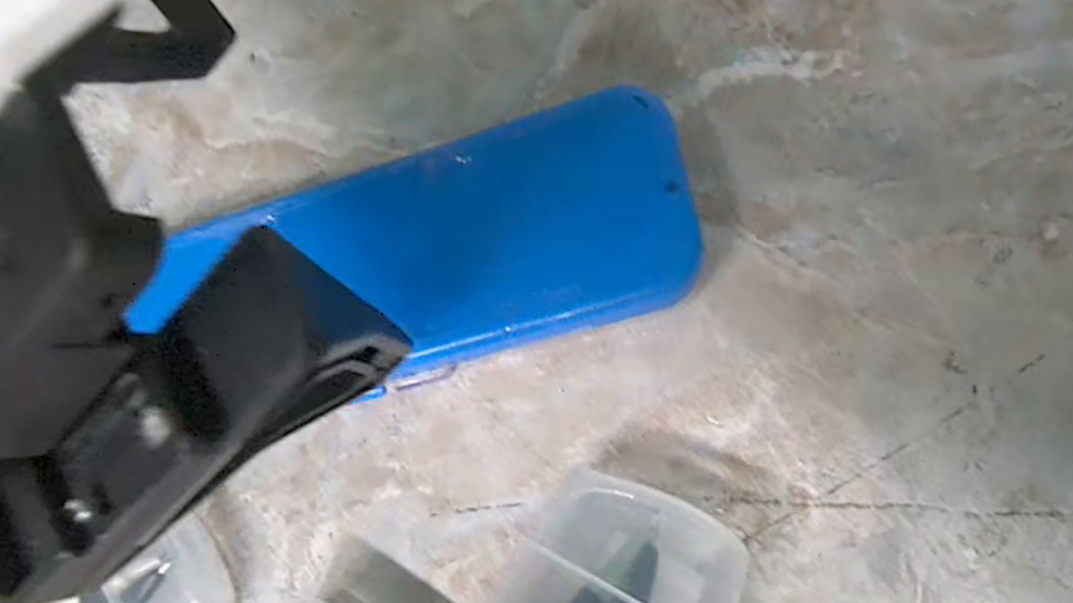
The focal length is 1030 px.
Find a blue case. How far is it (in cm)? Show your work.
Position in the image: (509, 238)
Opposite edges: (382, 166), (448, 363)
Span in pixels = √((448 - 382)² + (363 - 166)²) = 208 px
Real span ≈ 5.0 cm
Distance from the camera = focal length × real span / span in pixels = 1030 × 5.0 / 208 = 24.8 cm
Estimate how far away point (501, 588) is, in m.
0.227
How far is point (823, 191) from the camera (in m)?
0.237
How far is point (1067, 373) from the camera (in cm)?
21.3
